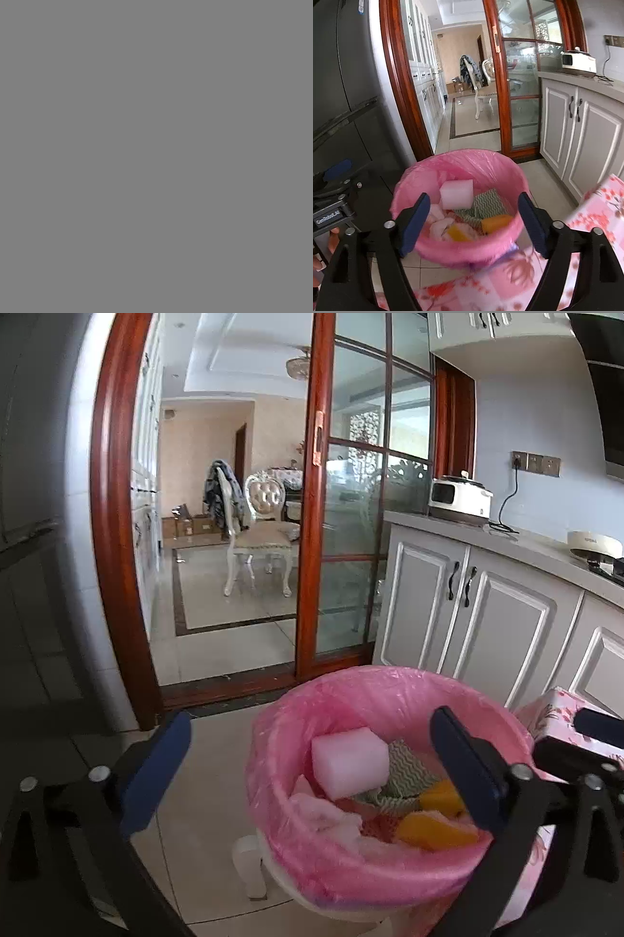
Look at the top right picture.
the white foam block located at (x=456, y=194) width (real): 7.2 centimetres.
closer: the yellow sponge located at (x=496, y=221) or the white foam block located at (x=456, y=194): The yellow sponge.
